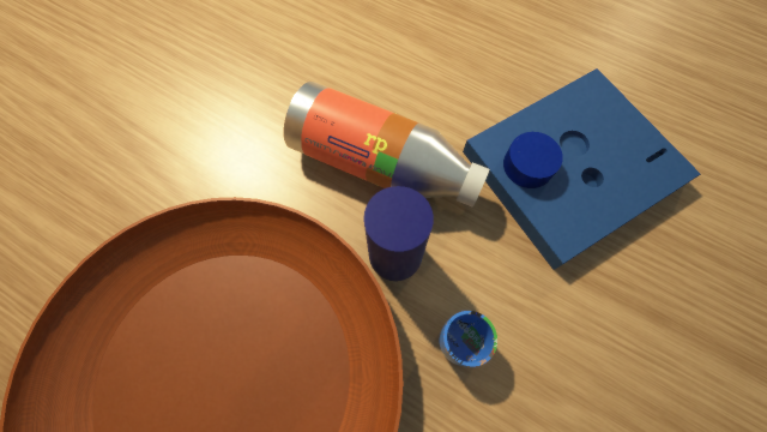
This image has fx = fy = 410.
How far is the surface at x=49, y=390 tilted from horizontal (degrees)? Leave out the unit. 38
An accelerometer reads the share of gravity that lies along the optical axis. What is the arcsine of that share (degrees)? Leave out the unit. 69
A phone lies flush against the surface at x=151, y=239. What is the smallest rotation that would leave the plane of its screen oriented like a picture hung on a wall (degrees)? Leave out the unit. 46
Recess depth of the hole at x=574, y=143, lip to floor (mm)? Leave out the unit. 5
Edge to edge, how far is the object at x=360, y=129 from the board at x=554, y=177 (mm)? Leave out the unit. 8
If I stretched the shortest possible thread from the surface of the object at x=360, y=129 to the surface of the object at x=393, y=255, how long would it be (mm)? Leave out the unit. 18
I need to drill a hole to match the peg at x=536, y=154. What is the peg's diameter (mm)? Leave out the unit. 38
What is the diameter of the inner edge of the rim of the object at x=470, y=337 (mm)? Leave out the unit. 29
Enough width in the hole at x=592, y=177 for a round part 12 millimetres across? yes
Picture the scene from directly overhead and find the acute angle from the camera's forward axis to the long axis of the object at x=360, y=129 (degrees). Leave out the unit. 64
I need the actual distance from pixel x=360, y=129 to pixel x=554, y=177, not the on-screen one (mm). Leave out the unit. 151
